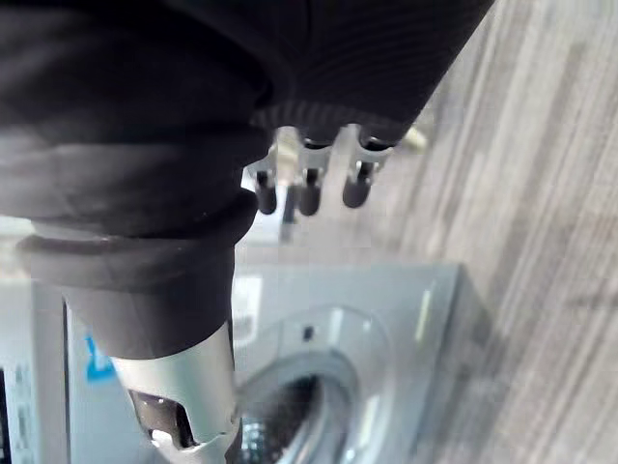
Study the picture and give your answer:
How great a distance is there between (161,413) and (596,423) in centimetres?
74.9

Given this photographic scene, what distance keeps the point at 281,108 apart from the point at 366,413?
60.8cm

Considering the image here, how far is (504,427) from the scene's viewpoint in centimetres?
60.4

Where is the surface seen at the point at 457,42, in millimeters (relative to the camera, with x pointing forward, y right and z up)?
(61, 33, 42)

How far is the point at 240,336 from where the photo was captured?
329 mm

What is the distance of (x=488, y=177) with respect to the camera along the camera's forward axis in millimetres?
612

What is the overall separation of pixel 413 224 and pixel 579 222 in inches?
12.31

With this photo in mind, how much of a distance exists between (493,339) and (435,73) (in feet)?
2.318

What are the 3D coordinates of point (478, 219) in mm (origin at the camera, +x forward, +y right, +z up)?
(627, 383, 51)

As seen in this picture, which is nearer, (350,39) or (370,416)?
(350,39)

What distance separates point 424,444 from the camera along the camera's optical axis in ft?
2.430

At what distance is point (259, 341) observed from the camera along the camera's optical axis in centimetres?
34.9

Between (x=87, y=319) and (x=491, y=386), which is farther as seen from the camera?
(x=491, y=386)

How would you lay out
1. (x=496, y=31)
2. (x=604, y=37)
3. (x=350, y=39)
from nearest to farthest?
1. (x=350, y=39)
2. (x=604, y=37)
3. (x=496, y=31)

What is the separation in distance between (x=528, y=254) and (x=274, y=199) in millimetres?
602

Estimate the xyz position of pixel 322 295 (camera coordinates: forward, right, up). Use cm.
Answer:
(39.7, 2.9, -7.1)

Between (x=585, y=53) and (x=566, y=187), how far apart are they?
23.3cm

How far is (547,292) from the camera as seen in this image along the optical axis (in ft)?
1.786

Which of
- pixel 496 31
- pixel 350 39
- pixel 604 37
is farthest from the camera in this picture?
pixel 496 31

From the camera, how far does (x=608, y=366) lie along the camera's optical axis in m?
0.480

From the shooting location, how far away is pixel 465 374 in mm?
658

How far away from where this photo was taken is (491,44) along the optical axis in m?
0.601

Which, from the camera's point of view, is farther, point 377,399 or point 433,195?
point 433,195
